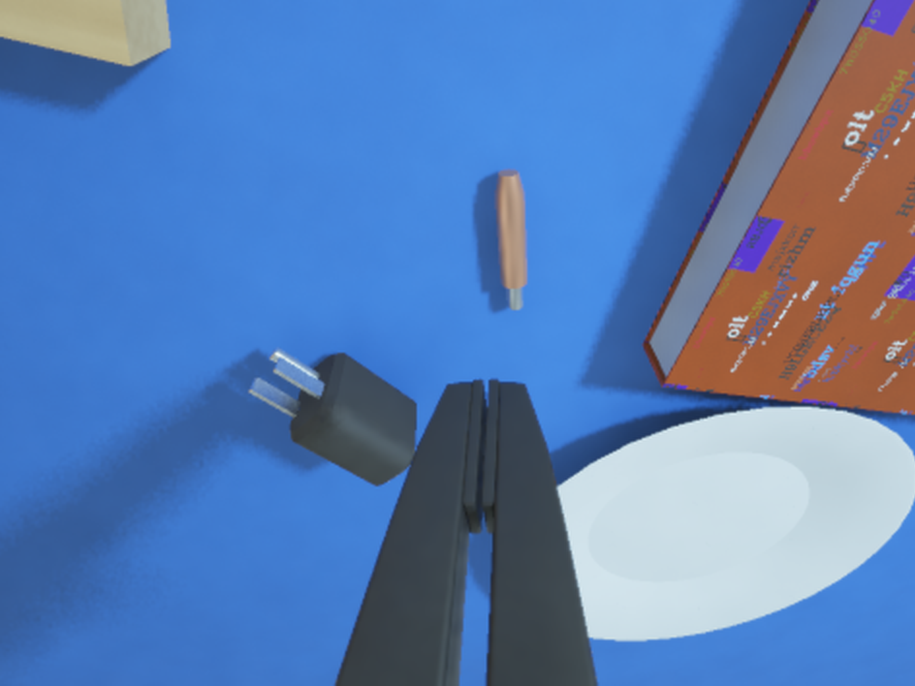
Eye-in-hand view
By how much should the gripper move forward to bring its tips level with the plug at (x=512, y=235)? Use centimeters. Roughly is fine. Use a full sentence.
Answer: Depth-wise, along the approach, the plug at (x=512, y=235) lies in front of the fingers by 7 cm.
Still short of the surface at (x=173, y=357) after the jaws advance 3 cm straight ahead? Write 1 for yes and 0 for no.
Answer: 1
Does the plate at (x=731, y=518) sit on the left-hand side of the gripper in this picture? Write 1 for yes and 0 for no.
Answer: 0
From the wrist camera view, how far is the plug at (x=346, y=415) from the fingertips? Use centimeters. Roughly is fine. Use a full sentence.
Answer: The gap between the jaw tips and the plug at (x=346, y=415) is about 8 cm.
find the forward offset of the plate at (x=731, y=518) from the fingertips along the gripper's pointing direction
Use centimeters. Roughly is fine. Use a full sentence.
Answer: The remaining forward travel before the fingers are even with the plate at (x=731, y=518) is 6 cm.
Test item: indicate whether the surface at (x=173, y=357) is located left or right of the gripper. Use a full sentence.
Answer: From the hand's current position, the surface at (x=173, y=357) is to the left.
